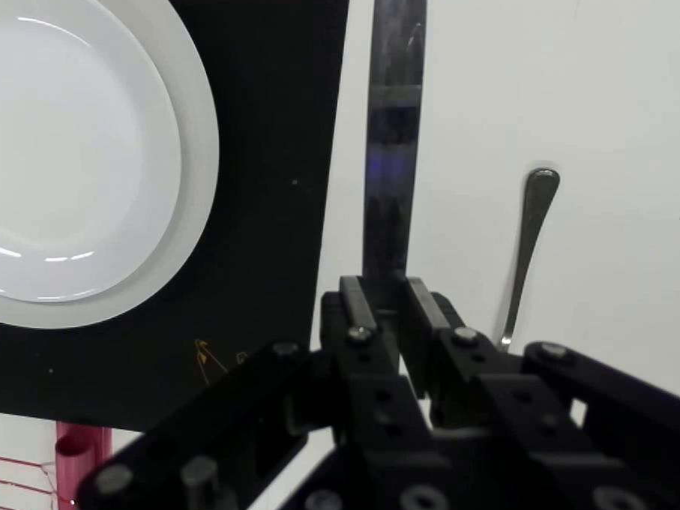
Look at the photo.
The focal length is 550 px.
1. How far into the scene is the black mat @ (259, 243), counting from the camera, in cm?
34.6 cm
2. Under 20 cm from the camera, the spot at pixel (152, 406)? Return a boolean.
False
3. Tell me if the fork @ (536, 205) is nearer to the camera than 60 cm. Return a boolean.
True
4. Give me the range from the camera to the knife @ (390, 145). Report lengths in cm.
16.3 cm
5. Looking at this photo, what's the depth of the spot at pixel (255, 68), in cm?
30.7 cm
